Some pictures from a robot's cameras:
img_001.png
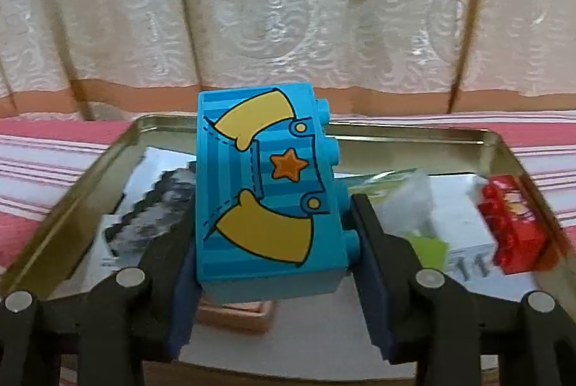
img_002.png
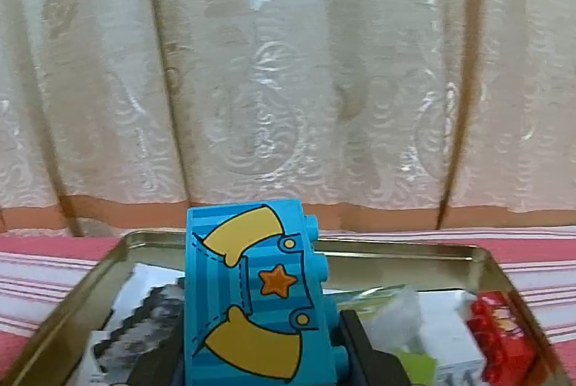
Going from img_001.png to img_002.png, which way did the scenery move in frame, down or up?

down

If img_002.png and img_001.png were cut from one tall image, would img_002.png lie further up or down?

up

